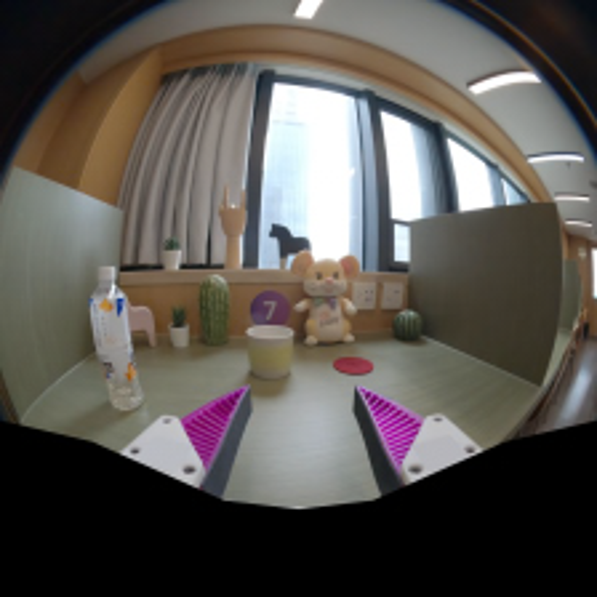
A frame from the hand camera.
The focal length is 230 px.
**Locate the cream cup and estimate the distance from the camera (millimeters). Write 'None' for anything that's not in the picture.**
column 270, row 353, 412 mm

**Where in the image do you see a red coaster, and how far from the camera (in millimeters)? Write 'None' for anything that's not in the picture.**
column 353, row 363, 498 mm

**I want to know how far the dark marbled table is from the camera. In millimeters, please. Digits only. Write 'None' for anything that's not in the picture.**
None

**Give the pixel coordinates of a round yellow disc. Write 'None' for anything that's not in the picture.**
None

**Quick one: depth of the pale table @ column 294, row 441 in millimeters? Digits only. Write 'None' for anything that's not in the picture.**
254

